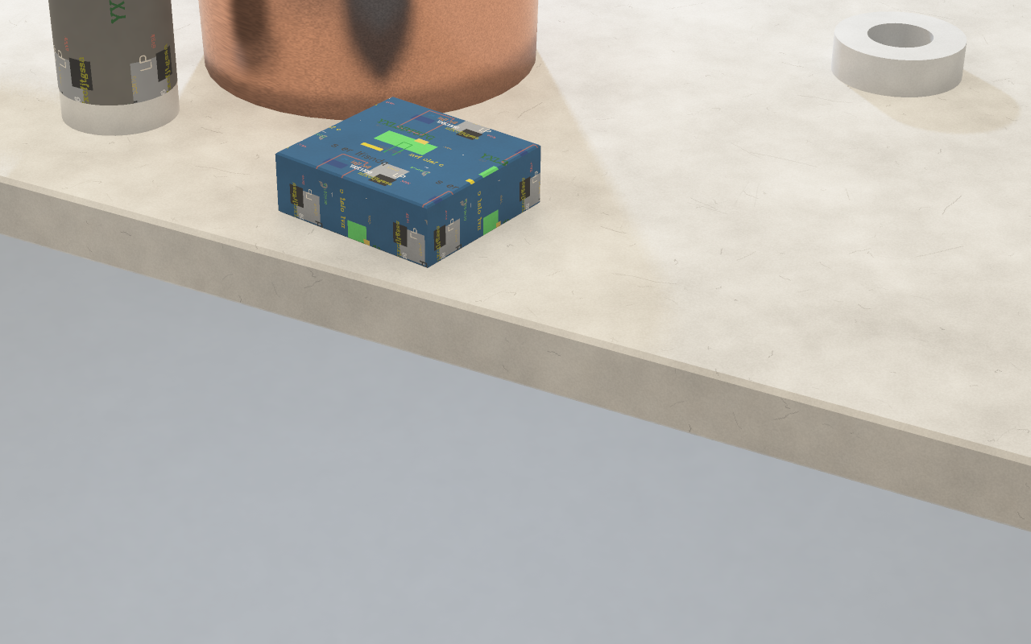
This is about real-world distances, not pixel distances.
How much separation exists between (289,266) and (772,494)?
52.67 inches

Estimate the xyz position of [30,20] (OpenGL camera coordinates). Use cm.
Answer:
(-25.0, 15.6, -102.6)

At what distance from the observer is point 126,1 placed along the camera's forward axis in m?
0.875

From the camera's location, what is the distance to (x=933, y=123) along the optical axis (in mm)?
925

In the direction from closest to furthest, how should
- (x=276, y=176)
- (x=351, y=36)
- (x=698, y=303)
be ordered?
(x=698, y=303)
(x=276, y=176)
(x=351, y=36)

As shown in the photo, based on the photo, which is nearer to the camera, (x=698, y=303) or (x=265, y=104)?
(x=698, y=303)

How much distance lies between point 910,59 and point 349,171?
294mm

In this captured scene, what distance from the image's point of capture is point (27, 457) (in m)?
2.126

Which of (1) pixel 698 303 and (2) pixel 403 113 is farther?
(2) pixel 403 113

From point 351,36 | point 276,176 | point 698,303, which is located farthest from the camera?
point 351,36

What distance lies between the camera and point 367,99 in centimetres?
91.6

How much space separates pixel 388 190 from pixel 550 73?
0.660 feet

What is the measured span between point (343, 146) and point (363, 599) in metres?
1.144

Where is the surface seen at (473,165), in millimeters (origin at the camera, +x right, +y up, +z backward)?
(-17, 64, -816)

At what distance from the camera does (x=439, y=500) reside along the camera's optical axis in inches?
81.28

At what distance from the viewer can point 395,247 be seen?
2.636ft

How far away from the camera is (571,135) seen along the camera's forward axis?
0.909 m

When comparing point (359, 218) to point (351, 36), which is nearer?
point (359, 218)

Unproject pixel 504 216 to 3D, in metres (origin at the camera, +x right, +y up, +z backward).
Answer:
(-0.005, 0.044, -0.830)

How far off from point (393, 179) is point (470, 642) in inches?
44.08

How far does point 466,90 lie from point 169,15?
0.141m

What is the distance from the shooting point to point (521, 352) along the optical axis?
768 mm

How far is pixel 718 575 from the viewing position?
77.10 inches
